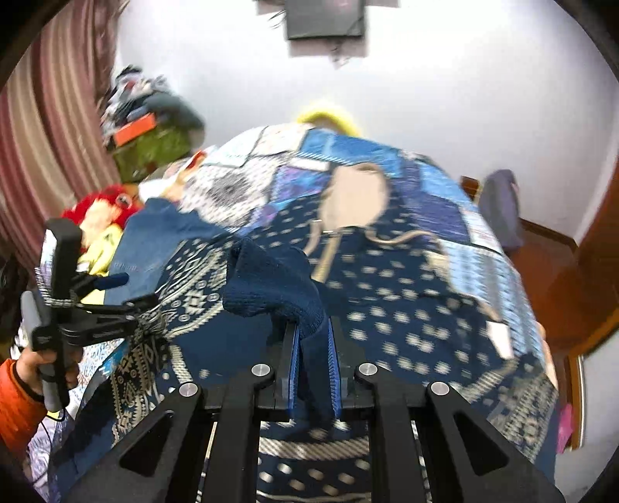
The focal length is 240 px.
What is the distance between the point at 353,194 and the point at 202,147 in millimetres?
1604

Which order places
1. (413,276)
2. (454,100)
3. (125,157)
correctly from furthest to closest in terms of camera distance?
1. (125,157)
2. (454,100)
3. (413,276)

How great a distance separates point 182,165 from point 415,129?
3.809ft

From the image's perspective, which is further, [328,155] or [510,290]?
[328,155]

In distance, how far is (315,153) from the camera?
1.639 feet

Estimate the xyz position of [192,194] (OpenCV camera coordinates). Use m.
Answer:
(-0.276, -0.156, 0.481)

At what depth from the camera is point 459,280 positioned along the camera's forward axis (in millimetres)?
270

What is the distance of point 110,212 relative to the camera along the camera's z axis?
44.8 centimetres

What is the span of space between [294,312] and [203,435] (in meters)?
0.072

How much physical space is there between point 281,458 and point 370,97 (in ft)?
4.491

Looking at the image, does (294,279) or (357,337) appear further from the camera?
(357,337)

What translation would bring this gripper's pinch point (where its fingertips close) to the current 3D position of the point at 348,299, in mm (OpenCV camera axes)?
(36, 1, 107)

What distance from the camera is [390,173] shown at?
489 mm

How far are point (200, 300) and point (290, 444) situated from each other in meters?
0.194

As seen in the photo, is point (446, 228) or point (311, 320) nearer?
point (311, 320)

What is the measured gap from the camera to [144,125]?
967 mm

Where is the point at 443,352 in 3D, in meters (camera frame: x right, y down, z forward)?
(0.125, 0.087, 0.191)

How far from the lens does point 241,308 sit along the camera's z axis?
0.113 m

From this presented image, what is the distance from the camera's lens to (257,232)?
328 millimetres

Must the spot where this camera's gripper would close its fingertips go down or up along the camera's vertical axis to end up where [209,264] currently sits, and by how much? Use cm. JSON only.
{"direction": "up", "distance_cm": 3.4}

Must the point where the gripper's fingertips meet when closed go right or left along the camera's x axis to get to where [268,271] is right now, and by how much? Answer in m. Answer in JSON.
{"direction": "left", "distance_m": 0.024}

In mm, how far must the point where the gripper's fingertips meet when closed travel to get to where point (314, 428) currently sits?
106

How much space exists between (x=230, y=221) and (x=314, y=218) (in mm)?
187

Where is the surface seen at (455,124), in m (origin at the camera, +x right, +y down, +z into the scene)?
(0.760, -0.730, 0.937)

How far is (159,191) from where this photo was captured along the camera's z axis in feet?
2.154

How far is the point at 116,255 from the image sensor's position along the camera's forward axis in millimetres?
331

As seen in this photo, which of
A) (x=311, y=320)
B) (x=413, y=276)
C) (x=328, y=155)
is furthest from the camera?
(x=328, y=155)
